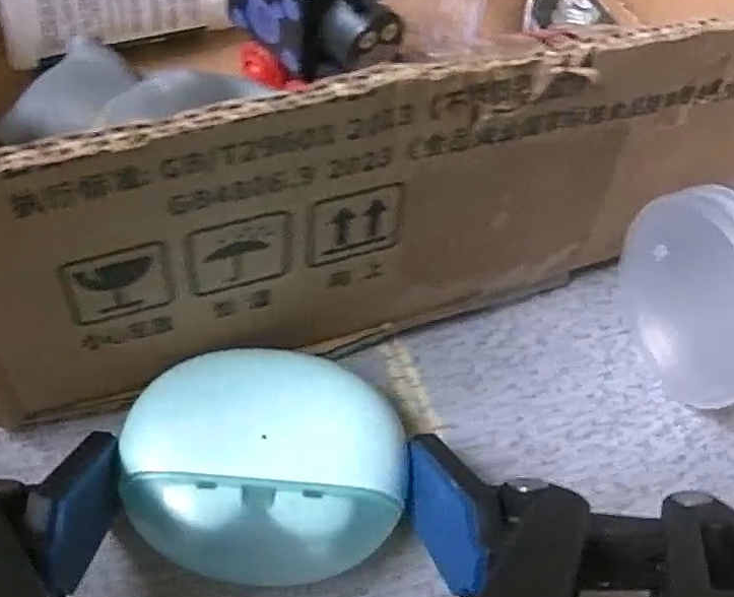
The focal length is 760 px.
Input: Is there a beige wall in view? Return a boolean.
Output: false
Input: Calculate the distance from the surface at <393, 459> to the pale blue egg-shaped earbud case seen at <262, 472>. In cm, please.
Output: 2.5
